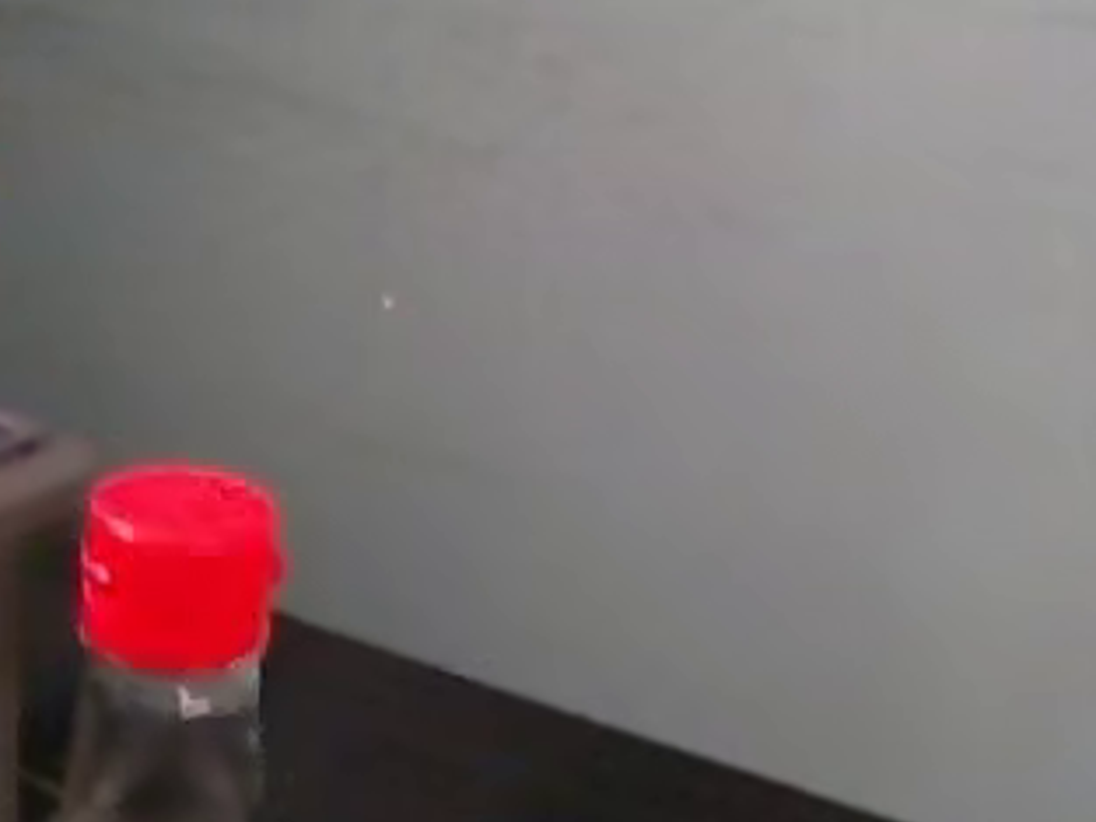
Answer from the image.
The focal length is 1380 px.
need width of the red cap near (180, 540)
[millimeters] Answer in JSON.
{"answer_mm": 29}
